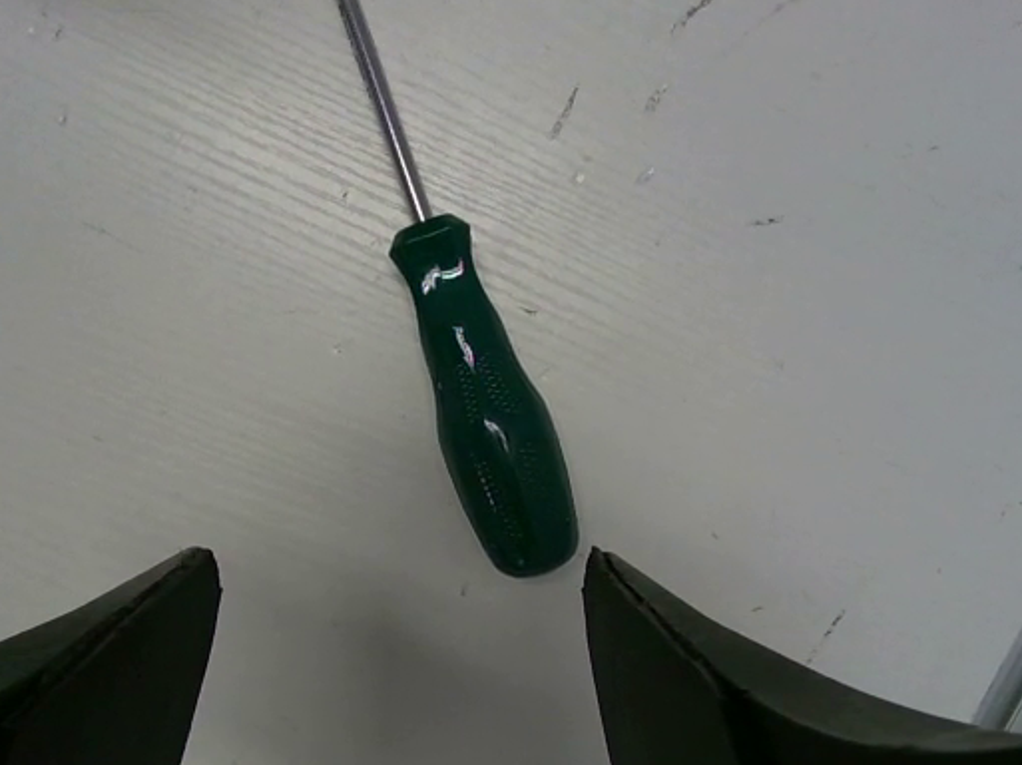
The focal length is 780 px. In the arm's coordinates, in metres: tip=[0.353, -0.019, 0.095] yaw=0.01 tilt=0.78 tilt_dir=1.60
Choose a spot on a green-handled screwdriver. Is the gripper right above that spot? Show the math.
Green-handled screwdriver: pixel (501, 445)
Where the gripper would land: (416, 507)
Error right in the picture ≈ 0.023 m
Error up in the picture ≈ 0.020 m
Picture right, in the arm's axes = (cos(yaw), sin(yaw)) = (cos(0.01), sin(0.01)) = (1.000, 0.010)
Picture up, in the arm's axes = (-sin(yaw), cos(yaw)) = (-0.010, 1.000)
Move = error right × picture right + error up × picture up = 0.023 × (1.000, 0.010) + 0.020 × (-0.010, 1.000) = (0.023, 0.020) m
New position = tip + move = (0.353, -0.019) + (0.023, 0.020) = (0.376, 0.001) m
Distance to move = √(0.023² + 0.020²) = 0.030 m
Lined up (within 0.02 m)? 0.030 ≥ 0.02, so no
